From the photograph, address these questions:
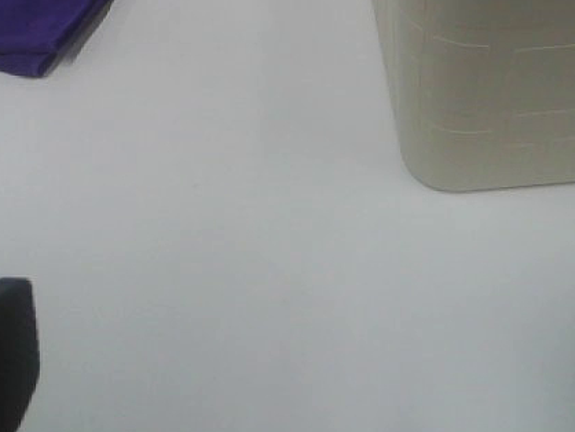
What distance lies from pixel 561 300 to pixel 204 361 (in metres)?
0.196

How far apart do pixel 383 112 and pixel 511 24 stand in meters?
0.177

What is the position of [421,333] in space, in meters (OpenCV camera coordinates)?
(0.072, 0.063, 0.375)

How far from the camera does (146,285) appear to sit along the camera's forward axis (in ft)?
1.334

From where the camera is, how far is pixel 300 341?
379 millimetres

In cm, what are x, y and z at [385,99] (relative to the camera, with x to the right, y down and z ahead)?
(6.9, -8.1, 47.3)

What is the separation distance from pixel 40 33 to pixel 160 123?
0.133 metres

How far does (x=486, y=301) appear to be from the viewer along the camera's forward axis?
0.382m

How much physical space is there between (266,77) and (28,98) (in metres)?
0.172

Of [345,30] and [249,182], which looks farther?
[345,30]

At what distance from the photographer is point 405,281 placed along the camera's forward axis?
0.393 meters

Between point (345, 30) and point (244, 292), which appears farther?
point (345, 30)

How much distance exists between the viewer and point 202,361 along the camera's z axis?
37.8cm

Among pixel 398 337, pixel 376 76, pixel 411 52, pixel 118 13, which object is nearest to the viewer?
pixel 411 52

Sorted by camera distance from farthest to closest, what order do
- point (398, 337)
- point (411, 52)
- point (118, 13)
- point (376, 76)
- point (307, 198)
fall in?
point (118, 13), point (376, 76), point (307, 198), point (398, 337), point (411, 52)

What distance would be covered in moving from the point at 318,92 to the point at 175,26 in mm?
137

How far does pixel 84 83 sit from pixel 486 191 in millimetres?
297

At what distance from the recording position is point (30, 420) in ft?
1.213

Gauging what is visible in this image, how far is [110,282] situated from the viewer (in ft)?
1.344

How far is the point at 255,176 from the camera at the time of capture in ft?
1.459

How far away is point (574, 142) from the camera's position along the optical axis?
375 millimetres

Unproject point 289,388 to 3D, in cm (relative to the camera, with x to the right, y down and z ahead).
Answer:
(0.1, 8.8, 36.5)
